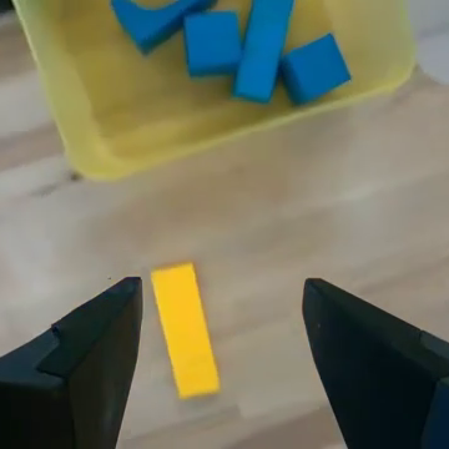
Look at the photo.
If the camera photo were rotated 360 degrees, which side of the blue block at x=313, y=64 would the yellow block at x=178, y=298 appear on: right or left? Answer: Left.
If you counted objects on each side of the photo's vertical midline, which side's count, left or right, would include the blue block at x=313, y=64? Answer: Right.
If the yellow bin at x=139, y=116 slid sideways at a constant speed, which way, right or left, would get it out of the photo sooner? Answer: Left.
